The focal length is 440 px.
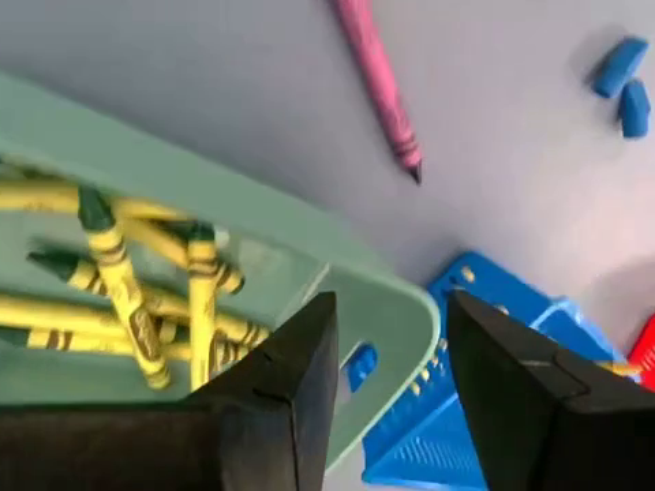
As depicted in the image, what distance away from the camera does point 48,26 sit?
0.109 m

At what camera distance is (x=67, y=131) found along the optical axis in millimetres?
88

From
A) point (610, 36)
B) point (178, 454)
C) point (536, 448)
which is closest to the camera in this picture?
point (178, 454)

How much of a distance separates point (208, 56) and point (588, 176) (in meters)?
0.188

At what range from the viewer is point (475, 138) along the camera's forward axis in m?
0.176

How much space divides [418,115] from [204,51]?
0.249 feet

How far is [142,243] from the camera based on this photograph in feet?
0.472

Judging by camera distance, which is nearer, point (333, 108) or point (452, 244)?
point (333, 108)

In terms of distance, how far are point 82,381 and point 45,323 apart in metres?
0.026

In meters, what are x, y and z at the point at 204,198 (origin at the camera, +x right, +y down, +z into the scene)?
(-0.026, -0.010, 0.095)

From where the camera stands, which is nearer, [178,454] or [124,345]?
[178,454]

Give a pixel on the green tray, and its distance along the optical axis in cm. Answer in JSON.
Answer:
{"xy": [365, 292], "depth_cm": 15.8}

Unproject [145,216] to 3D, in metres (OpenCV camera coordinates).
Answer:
(-0.055, -0.009, 0.137)

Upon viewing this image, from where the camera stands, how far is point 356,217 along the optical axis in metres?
0.177

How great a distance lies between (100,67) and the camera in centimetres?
11.8

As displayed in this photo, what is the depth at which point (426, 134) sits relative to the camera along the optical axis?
0.544 ft

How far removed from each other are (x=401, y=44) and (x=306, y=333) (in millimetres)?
105

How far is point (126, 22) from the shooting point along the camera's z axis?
114 millimetres
